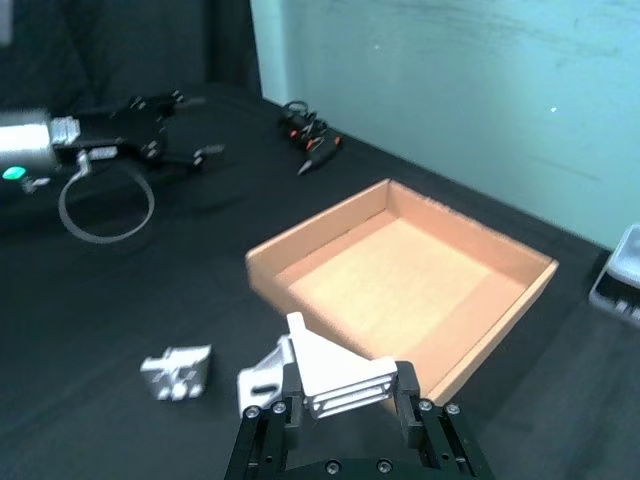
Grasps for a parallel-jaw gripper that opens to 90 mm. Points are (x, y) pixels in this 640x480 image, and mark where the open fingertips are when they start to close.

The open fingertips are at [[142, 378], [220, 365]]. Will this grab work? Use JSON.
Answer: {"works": true}

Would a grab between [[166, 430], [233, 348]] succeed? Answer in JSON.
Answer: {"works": false, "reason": "slips"}

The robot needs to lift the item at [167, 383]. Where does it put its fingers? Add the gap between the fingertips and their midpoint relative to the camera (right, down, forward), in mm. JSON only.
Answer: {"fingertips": [[140, 367], [230, 383]], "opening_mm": 71, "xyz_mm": [-100, 100, 290]}

